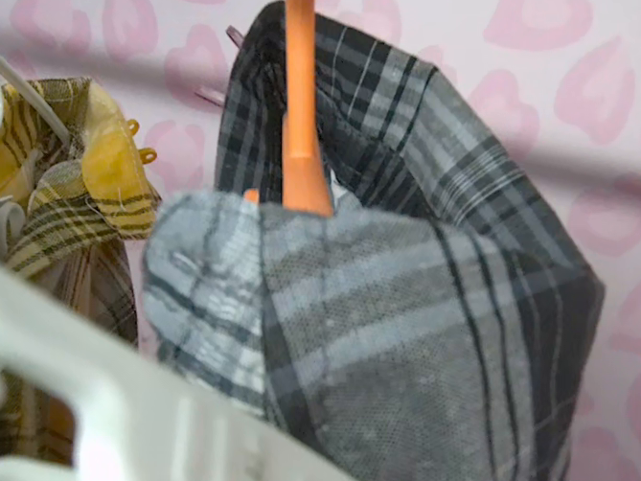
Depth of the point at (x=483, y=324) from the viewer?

about 8.2 cm

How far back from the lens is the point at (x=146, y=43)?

about 57.3 cm

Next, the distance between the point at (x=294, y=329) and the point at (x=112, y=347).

about 2.4 cm

